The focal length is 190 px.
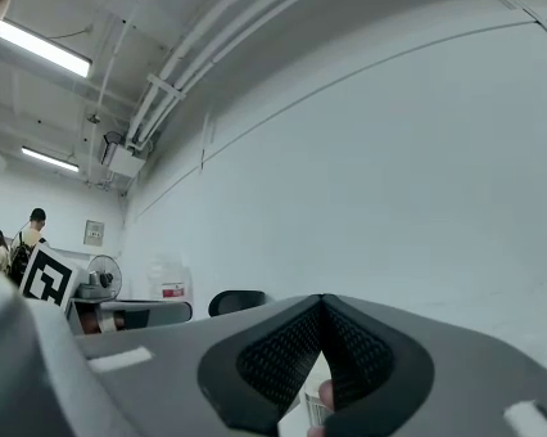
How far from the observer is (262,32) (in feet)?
5.324

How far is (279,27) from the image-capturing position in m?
1.452

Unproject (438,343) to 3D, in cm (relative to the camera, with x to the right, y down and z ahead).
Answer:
(5.5, 4.8, 4.7)

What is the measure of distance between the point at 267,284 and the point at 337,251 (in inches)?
15.93

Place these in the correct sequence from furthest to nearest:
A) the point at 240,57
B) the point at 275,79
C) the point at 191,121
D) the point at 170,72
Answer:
the point at 191,121 → the point at 240,57 → the point at 170,72 → the point at 275,79

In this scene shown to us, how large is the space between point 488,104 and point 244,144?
135.2 centimetres

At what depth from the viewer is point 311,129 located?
90.3 centimetres

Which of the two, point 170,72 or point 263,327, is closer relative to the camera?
point 263,327

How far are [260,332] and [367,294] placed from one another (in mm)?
665

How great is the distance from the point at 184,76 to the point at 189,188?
0.982m

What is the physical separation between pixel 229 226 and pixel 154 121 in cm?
171.3

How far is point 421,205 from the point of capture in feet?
1.690

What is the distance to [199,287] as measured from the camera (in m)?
1.409

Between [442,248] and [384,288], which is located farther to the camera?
[384,288]

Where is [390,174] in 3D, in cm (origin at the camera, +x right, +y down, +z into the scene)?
(42.3, -16.0, 60.2)

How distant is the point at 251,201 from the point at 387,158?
761 mm

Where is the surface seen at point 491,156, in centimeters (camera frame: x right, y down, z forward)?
(69.1, -19.4, 35.1)

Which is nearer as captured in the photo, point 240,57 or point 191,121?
point 240,57

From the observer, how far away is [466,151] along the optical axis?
41.2 cm

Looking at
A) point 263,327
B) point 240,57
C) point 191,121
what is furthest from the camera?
point 191,121

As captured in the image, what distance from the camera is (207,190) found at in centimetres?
153.1

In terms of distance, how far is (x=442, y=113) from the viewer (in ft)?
1.551

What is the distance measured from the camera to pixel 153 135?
2.971 m
